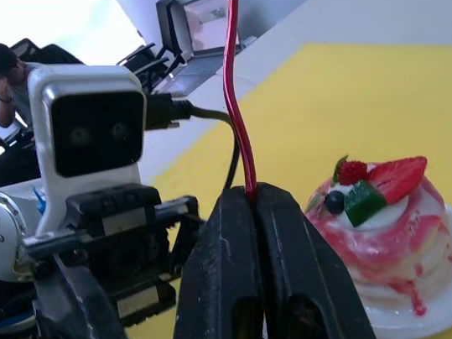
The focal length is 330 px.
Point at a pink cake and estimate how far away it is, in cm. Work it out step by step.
Location: (383, 221)
Edges: (348, 161), (436, 292)
Apparent size = √((436 − 348)² + (292 − 161)²) = 158 px
Actual size ≈ 9.6 cm
Depth = focal length × actual size / apparent size = 330 × 9.6 / 158 = 20.1 cm
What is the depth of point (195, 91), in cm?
73.7
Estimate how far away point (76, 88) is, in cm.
13.4
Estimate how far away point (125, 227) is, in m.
0.144
